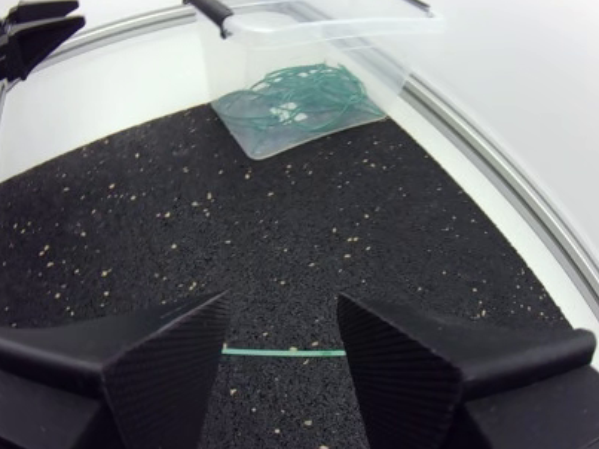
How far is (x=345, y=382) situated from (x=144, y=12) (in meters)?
0.786

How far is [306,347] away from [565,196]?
43.2cm

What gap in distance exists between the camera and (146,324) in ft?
0.238

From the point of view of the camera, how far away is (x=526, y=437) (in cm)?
3.5

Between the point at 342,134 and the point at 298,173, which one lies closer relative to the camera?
the point at 298,173

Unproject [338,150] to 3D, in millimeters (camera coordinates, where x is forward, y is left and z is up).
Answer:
(425, -50, 94)

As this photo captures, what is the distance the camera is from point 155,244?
0.316m

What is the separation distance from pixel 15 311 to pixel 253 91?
33.2 cm

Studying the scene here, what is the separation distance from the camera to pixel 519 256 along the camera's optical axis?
36.8 cm

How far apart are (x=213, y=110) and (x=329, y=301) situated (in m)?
0.302

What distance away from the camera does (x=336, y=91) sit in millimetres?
363

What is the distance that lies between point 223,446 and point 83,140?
41.9cm

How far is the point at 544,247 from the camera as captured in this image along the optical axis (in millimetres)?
402

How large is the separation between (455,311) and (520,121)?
12.37 inches

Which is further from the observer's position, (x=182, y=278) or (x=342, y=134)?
(x=342, y=134)

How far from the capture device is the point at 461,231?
14.89 inches

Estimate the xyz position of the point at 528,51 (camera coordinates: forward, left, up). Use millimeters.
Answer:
(349, -327, 239)

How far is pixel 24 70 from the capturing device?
0.680ft

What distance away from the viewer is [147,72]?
1.662 feet

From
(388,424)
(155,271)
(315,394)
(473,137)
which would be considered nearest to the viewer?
(388,424)

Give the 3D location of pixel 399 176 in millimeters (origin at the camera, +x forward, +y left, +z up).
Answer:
(415, -127, 61)

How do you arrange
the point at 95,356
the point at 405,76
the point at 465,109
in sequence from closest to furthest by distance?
the point at 95,356 → the point at 405,76 → the point at 465,109

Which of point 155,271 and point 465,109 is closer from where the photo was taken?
point 155,271
